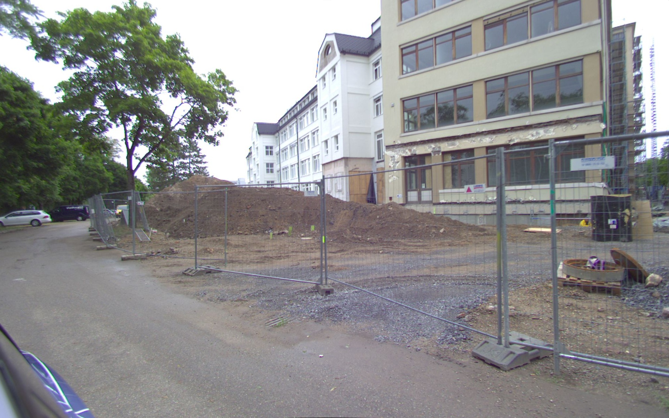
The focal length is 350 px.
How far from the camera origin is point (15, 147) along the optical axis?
22.5 meters

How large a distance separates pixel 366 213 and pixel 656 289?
11.7 metres

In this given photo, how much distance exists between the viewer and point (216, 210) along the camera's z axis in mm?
18391

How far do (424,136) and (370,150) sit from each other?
1465cm

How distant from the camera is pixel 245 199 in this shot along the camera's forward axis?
727 inches

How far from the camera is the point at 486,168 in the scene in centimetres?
2233

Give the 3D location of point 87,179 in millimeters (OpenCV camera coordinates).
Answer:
(-40152, -4601, 57740)

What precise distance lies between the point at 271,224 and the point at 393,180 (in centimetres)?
1251

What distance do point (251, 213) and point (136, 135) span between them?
287 inches

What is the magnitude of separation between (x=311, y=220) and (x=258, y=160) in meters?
64.2

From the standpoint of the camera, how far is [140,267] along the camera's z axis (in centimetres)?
938

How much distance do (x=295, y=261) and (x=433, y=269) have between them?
3740 millimetres

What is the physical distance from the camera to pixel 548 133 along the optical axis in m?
20.0

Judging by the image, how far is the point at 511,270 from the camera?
7.45 m

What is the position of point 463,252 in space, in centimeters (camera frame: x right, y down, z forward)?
(404, 130, 1043)

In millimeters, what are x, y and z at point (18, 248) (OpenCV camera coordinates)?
(-13075, 1652, 14653)

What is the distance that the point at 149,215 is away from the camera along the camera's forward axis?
22332mm

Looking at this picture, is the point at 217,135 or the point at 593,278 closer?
the point at 593,278

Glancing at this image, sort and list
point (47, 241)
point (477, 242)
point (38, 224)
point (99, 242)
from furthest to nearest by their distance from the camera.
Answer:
point (38, 224) → point (47, 241) → point (99, 242) → point (477, 242)

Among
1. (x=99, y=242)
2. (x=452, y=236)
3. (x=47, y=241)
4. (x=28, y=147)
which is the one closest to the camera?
(x=452, y=236)

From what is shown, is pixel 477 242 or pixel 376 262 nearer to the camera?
pixel 376 262

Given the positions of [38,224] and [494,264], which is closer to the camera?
[494,264]

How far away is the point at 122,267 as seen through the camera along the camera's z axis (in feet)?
31.0
